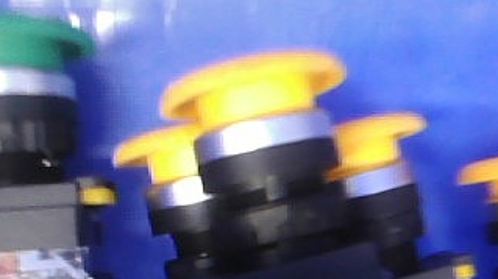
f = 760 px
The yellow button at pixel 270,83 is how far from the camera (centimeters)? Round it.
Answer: Depth: 15 cm.
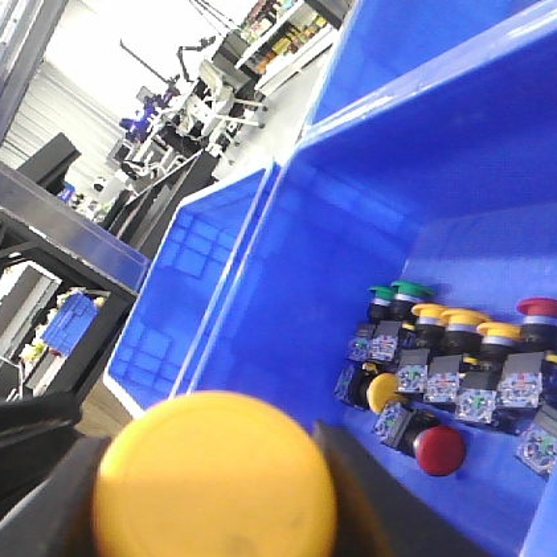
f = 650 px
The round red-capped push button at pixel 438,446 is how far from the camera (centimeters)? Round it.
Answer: Depth: 48 cm.
